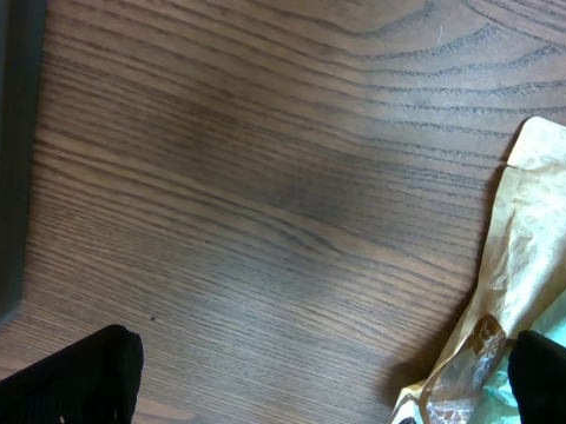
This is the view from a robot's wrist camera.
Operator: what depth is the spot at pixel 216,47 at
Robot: Roughly 19.5cm from the viewpoint.
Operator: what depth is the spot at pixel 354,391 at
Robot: Roughly 24.5cm from the viewpoint.
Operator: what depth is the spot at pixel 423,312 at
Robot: Roughly 22.1cm from the viewpoint.
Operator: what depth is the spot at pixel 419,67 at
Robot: Roughly 18.3cm from the viewpoint.
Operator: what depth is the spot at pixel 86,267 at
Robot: Roughly 24.4cm from the viewpoint.
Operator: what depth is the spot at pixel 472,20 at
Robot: Roughly 17.3cm from the viewpoint.
